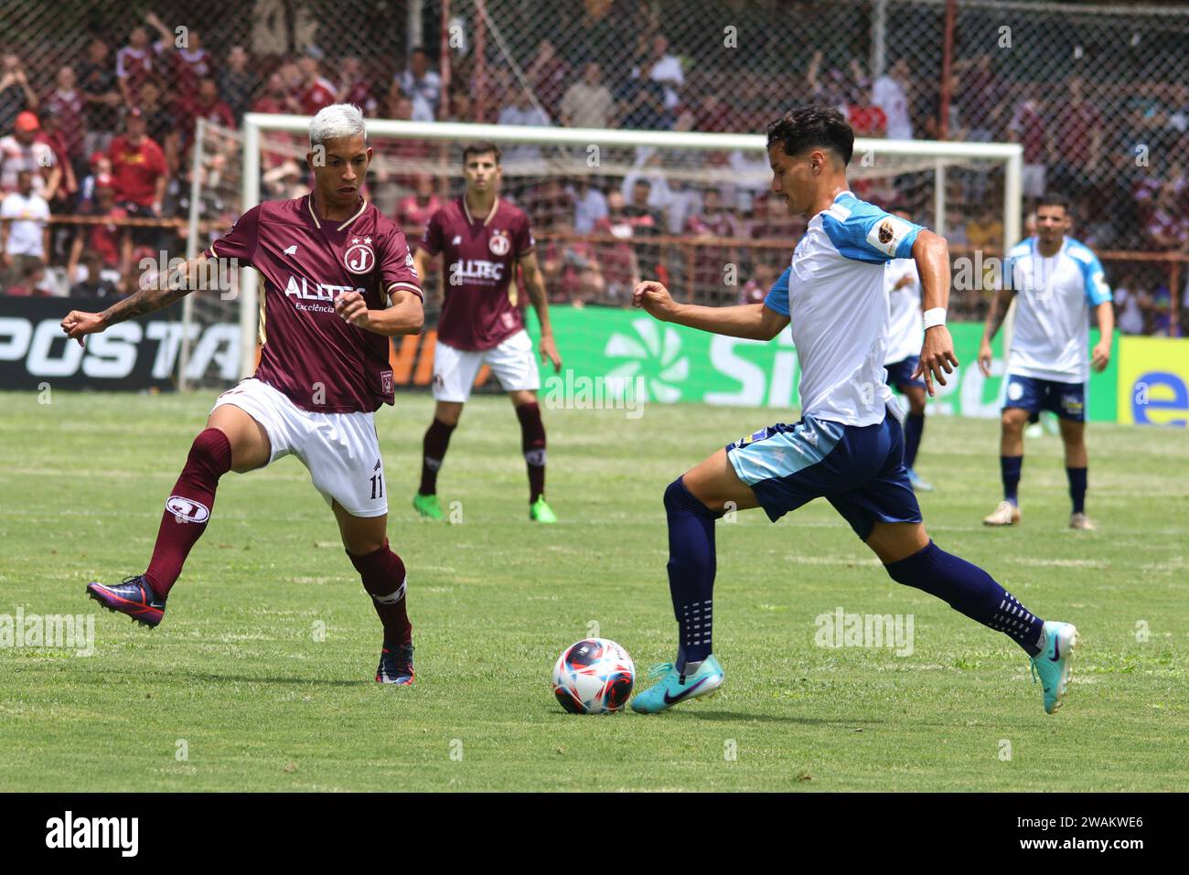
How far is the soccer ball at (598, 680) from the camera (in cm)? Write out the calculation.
Endpoints: (551, 676), (635, 676)
Real span: about 30.8 cm
Span in the image = 635 - 551 = 84 px
Focal length: about 1830 px
Depth = focal length * real span / span in the image = 1830 * 30.8 / 84 = 671.0 cm
